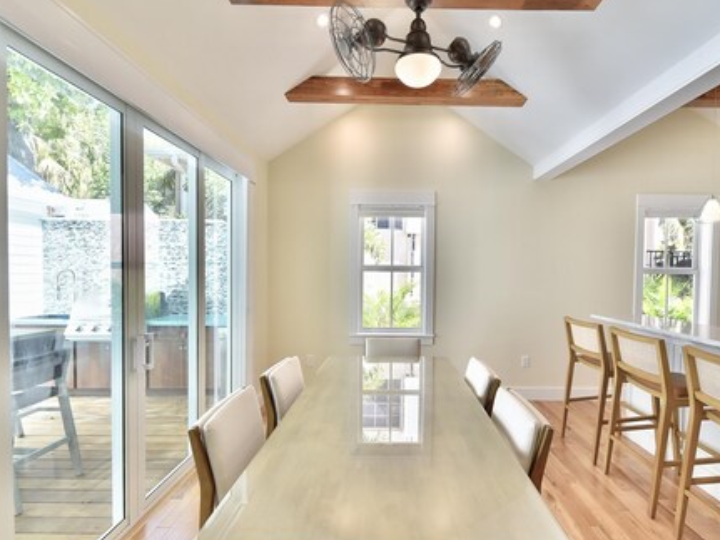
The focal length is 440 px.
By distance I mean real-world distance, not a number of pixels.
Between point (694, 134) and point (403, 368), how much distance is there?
4.10 meters

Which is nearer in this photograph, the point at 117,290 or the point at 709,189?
the point at 117,290

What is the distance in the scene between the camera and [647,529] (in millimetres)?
2107

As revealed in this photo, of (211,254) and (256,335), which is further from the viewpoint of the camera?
(256,335)

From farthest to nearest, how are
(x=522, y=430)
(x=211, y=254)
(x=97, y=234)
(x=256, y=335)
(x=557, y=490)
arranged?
1. (x=256, y=335)
2. (x=211, y=254)
3. (x=557, y=490)
4. (x=97, y=234)
5. (x=522, y=430)

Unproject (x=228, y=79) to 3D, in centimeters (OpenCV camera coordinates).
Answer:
(-82, -120, 283)

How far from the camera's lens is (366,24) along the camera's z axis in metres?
1.87

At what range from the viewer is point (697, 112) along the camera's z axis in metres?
4.17

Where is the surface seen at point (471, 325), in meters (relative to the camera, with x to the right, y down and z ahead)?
(1.16, 0.56, 4.41)

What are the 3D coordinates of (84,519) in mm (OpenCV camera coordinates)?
(-1184, 1079, 1988)

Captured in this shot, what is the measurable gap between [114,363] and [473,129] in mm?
3716

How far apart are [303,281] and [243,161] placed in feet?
4.56

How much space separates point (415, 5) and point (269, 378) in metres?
1.85

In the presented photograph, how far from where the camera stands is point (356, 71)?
2.07 meters

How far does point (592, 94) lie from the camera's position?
282 cm

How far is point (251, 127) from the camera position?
11.9 ft

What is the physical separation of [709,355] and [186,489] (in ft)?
9.32

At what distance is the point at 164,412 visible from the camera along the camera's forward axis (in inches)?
105

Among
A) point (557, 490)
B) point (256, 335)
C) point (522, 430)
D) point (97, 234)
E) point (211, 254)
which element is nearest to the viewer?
point (522, 430)

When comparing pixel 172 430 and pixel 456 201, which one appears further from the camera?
pixel 456 201

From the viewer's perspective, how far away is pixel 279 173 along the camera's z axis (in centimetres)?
449

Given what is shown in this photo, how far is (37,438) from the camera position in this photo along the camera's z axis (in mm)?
1766

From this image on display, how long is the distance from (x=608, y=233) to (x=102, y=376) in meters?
4.41
